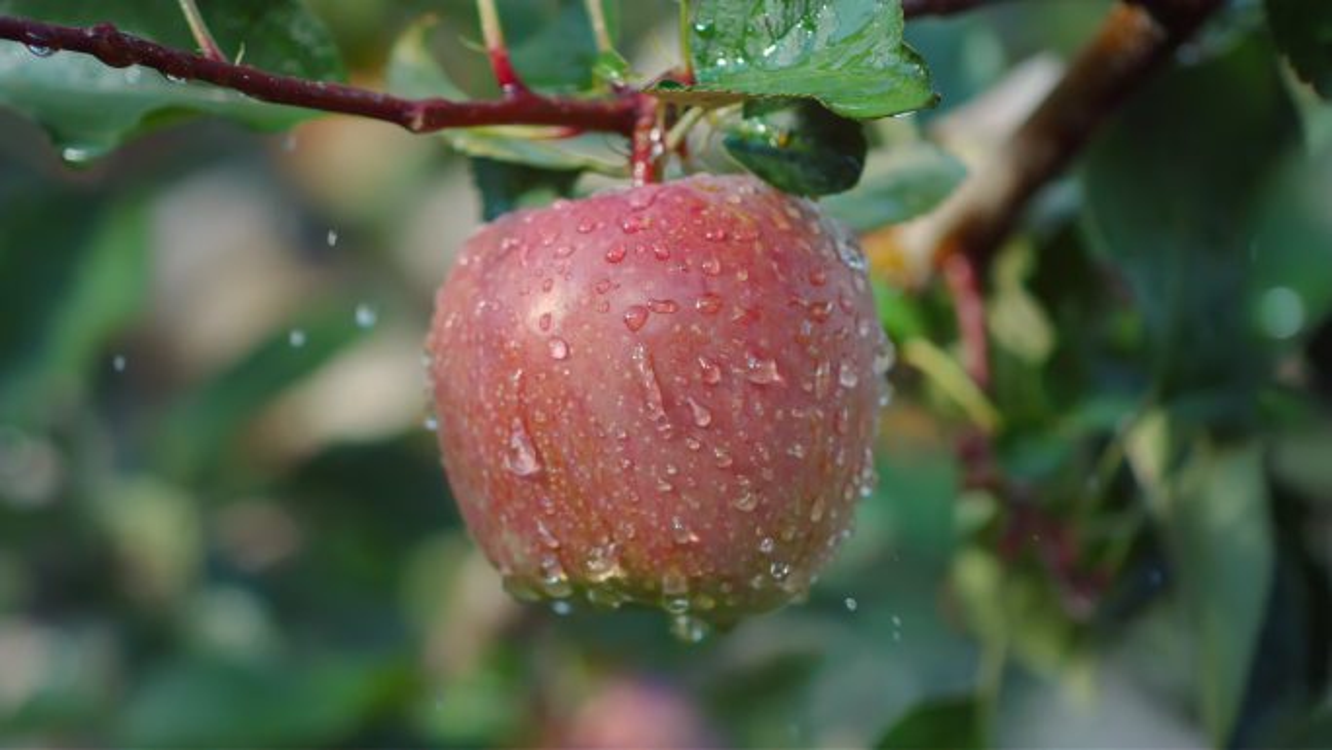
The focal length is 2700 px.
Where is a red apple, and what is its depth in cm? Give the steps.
Pixel: (659, 394)
Endpoints: (441, 433), (885, 355)
Span in pixels = sqrt((885 - 441)^2 + (433 - 355)^2) = 451 px
Physical span ≈ 7.5 cm
Distance = focal length * physical span / span in pixels = 2700 * 7.5 / 451 = 44.9 cm
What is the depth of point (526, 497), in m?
0.45
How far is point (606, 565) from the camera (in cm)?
45.2
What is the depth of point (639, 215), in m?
0.45
